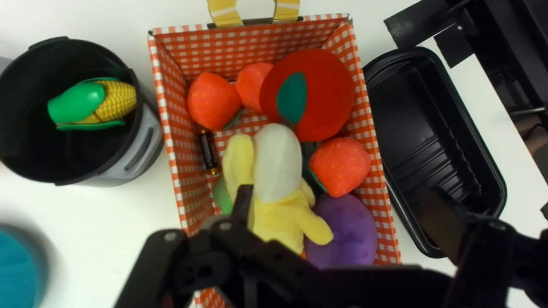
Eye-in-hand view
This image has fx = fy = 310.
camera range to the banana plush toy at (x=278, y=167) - 227 millimeters
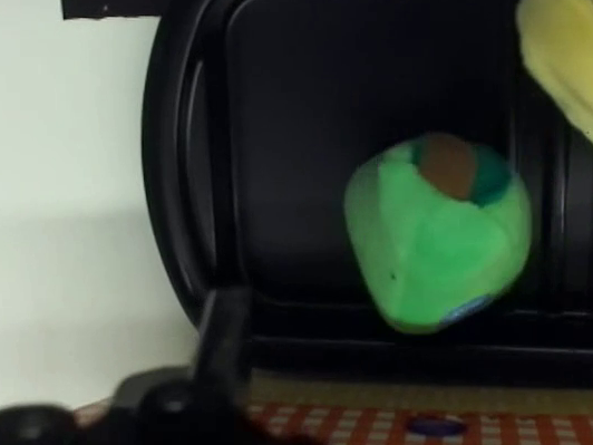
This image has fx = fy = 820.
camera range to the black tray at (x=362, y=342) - 294 millimeters
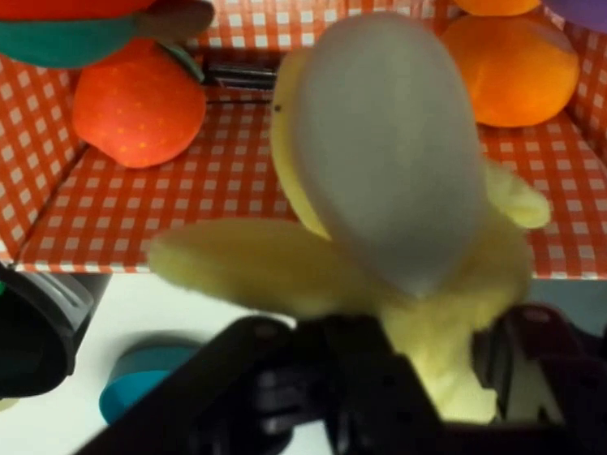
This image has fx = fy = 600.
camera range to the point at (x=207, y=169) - 261 millimeters
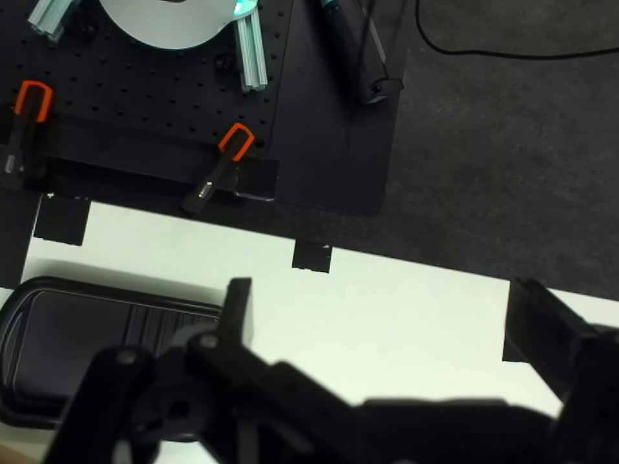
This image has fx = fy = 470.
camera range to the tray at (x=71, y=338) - 500 millimeters
